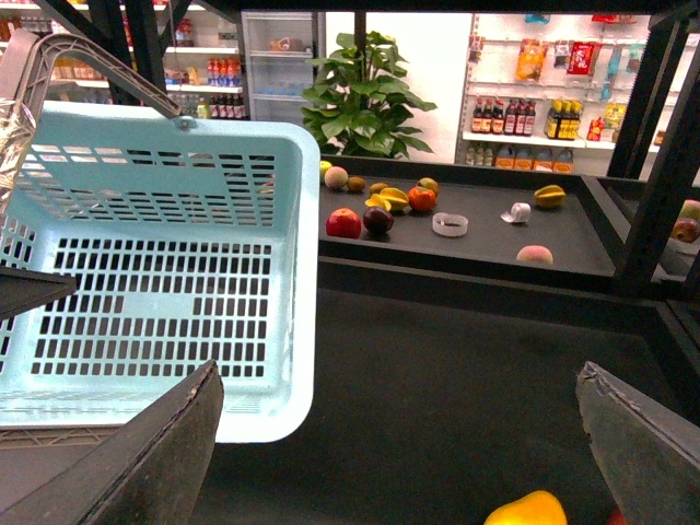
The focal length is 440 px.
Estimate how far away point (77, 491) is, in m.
0.062
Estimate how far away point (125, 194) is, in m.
0.473
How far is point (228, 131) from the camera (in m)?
0.384
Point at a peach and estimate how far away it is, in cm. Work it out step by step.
Pixel: (535, 254)
Edge pixels: (519, 252), (553, 256)
Span in the image = sqrt((553 - 519)^2 + (256 - 252)^2) = 34 px
True span ≈ 7.4 cm
Depth = focal length * true span / span in the image = 440 * 7.4 / 34 = 95.8 cm
